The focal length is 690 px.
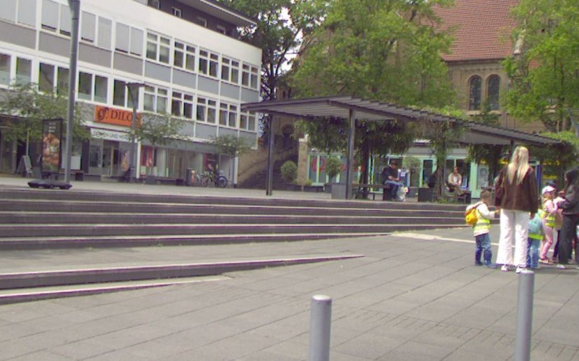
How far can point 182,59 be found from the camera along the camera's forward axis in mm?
47445

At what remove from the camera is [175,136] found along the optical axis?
39527 mm

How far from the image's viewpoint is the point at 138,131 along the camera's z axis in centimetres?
3843

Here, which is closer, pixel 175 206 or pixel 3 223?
pixel 3 223

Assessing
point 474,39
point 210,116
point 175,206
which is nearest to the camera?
point 175,206

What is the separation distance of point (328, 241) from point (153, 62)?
34163 mm

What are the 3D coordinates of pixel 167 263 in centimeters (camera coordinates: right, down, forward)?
(-150, 99, 836)

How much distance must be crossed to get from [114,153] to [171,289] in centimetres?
3843

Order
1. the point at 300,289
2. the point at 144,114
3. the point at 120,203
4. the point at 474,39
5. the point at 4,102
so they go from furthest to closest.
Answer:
the point at 474,39 → the point at 144,114 → the point at 4,102 → the point at 120,203 → the point at 300,289

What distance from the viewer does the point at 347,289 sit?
8241 mm

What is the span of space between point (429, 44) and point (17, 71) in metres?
29.2

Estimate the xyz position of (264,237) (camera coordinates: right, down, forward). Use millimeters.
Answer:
(-465, 985, 12367)

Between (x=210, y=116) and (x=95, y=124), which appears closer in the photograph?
(x=95, y=124)

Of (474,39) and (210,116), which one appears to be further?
(474,39)

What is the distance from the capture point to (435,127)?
72.6 ft

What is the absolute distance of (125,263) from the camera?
7967 millimetres

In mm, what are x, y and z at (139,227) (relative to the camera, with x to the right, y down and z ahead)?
(-2356, 723, 10663)

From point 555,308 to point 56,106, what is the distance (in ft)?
87.9

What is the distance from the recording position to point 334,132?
74.3 ft

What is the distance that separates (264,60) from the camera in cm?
6422

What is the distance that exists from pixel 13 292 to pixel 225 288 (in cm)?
240

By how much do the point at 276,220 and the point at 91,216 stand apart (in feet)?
14.0

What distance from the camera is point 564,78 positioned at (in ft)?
166
